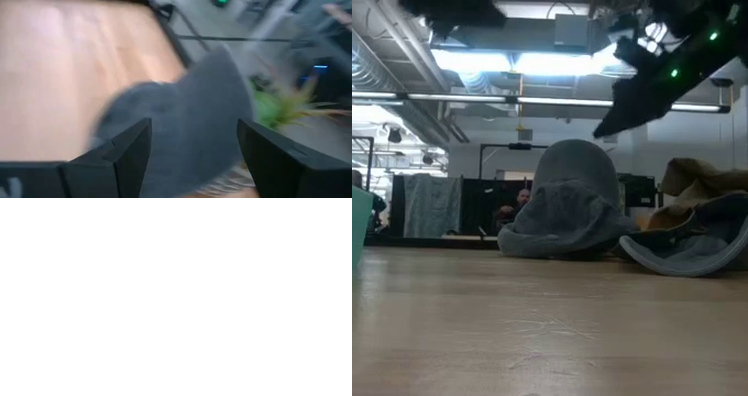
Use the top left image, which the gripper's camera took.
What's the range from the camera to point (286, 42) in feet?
roughly 10.6 feet
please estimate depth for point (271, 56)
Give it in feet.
roughly 8.7 feet
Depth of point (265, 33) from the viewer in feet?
roughly 10.1 feet
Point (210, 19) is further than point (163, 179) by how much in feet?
roughly 8.0 feet
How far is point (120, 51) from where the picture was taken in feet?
roughly 1.3 feet
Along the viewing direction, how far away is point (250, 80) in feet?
roughly 0.8 feet
